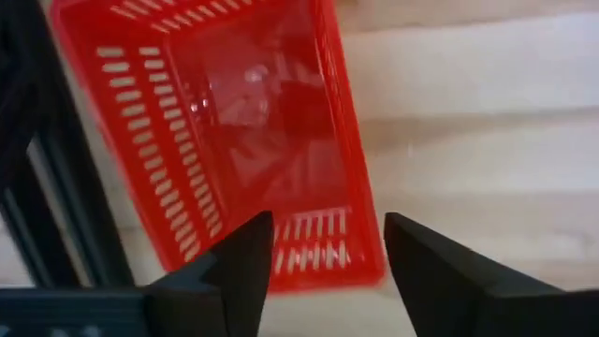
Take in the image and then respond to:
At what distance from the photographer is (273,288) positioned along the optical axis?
170 mm

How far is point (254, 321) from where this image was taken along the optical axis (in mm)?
79

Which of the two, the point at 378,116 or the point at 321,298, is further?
the point at 321,298

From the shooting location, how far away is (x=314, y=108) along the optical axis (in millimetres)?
191

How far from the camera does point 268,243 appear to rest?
91 millimetres

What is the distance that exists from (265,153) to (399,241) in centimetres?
13.4

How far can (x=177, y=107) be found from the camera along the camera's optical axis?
0.19 m

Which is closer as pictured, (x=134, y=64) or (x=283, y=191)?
(x=134, y=64)

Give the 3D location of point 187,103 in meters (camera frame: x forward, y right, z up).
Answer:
(0.199, -0.075, 0.045)

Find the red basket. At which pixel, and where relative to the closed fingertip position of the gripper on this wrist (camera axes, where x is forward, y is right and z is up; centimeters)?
[225, 122], offset (9.5, -6.2, 5.2)

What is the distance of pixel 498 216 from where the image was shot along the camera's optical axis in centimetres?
21.1

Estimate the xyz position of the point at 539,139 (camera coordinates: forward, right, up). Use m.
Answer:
(0.185, 0.147, 0.020)

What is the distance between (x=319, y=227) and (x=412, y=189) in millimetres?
71

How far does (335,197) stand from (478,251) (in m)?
0.12

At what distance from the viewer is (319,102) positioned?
190 millimetres

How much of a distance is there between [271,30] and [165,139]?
3.56 inches

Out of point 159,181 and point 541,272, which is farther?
point 541,272

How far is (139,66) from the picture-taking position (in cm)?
17.0
